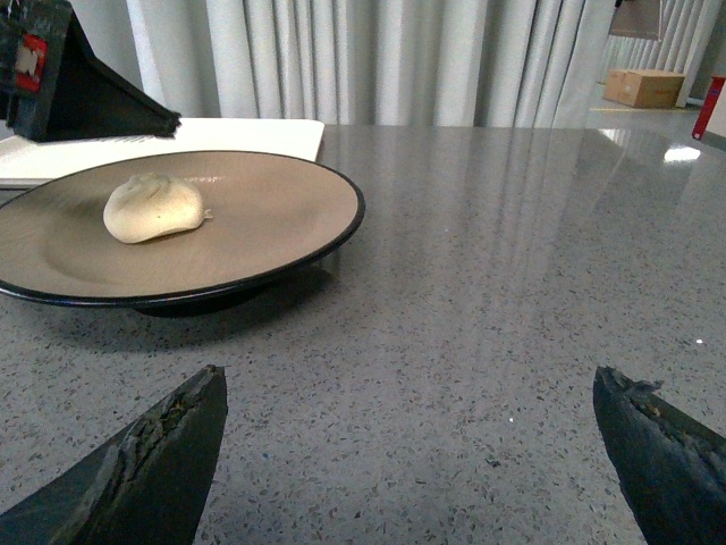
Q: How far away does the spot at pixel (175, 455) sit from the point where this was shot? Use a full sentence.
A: From the viewpoint of this photo, the spot at pixel (175, 455) is 79mm away.
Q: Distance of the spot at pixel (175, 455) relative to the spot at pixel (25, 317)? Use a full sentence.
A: The Euclidean distance from the spot at pixel (25, 317) to the spot at pixel (175, 455) measures 240mm.
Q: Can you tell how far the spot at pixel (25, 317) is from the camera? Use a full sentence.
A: From the viewpoint of this photo, the spot at pixel (25, 317) is 257mm away.
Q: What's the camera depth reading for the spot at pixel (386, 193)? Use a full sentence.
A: Seen from the camera, the spot at pixel (386, 193) lies at a depth of 445mm.
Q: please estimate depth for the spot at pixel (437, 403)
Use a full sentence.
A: The distance from the camera to the spot at pixel (437, 403) is 205mm.
